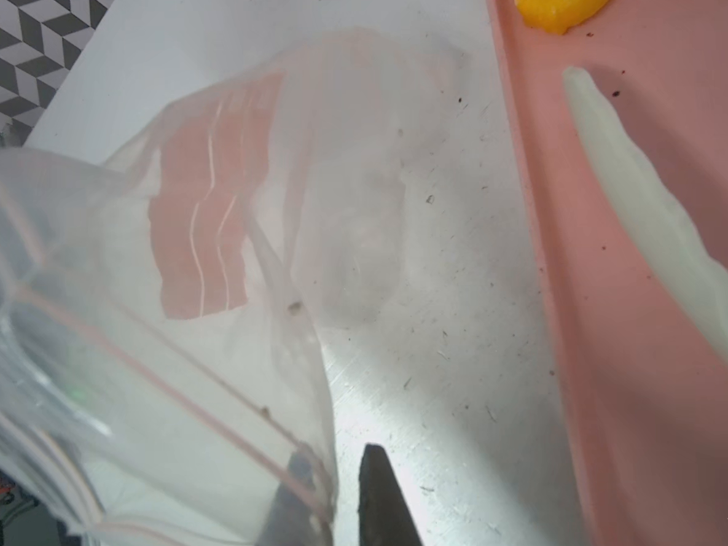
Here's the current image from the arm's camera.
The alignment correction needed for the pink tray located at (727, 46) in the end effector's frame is 12.1 cm right and 8.1 cm up.
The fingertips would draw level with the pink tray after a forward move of 7.0 cm.
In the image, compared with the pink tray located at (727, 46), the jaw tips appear lower.
